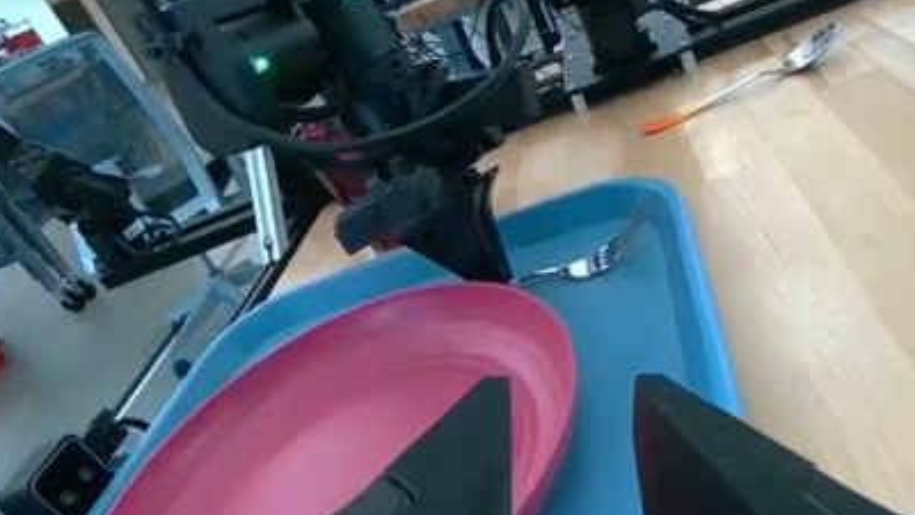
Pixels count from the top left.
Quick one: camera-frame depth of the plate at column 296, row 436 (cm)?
41.9
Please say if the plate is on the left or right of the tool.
left
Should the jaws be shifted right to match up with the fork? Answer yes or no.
Yes.
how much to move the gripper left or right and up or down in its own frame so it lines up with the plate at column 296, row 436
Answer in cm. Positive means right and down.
-13.6, 17.5
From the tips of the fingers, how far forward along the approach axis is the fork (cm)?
33.7
